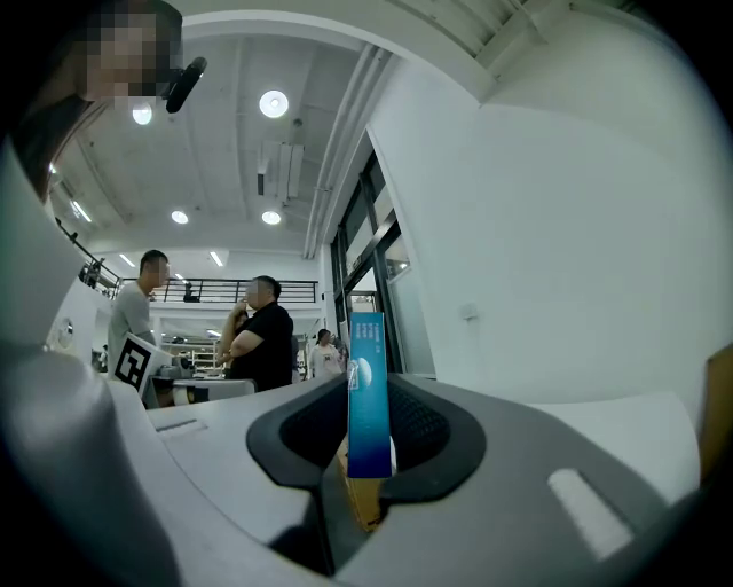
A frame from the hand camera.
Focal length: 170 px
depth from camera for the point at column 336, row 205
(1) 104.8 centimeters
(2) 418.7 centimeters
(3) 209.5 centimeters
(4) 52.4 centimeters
2
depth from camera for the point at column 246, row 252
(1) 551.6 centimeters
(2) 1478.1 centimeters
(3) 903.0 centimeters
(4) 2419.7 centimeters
1
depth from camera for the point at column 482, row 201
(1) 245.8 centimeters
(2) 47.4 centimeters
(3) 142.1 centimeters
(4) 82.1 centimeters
4
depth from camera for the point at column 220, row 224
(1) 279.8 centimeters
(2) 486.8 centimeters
2
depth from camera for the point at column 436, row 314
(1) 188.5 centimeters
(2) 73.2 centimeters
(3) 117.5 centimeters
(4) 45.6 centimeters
3
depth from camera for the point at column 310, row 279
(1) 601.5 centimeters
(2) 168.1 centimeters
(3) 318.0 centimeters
1
